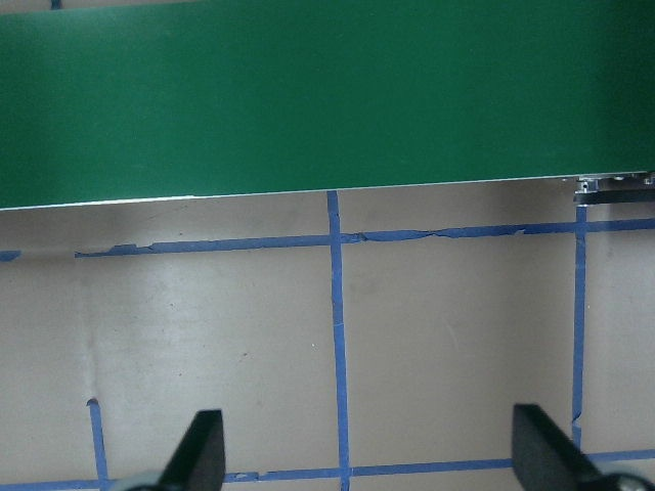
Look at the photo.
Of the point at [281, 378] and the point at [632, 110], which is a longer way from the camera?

the point at [281, 378]

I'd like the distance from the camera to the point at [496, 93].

around 14.7 inches

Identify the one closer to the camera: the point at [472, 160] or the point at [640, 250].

the point at [472, 160]

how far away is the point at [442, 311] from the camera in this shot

around 18.6 inches

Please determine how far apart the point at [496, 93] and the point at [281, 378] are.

around 12.9 inches

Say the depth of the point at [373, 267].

around 18.3 inches

